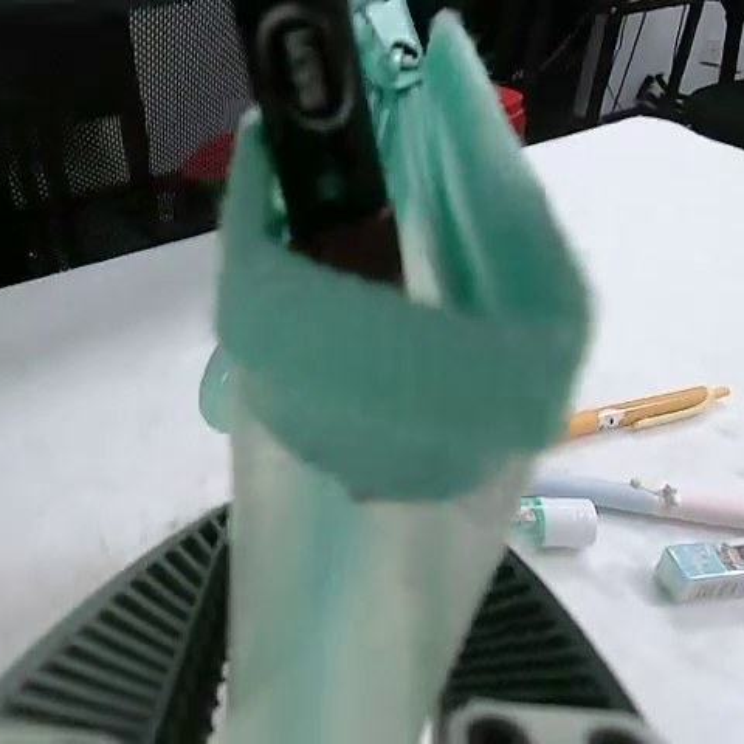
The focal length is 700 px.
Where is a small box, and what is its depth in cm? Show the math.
Position in the image: (729, 566)
Edges: (722, 540), (727, 598)
Size in pixels = √((727 − 722)² + (598 − 540)²) = 58 px
Actual size ≈ 2.1 cm
Distance = focal length × actual size / size in pixels = 700 × 2.1 / 58 = 25.3 cm
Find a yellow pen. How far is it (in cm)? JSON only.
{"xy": [647, 408], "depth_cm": 33.5}
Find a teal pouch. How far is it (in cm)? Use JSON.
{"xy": [408, 388], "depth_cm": 7.0}
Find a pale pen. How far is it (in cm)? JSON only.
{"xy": [685, 504], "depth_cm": 29.6}
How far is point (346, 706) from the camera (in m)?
0.091
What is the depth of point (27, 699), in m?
0.084
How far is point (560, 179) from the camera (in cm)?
55.2
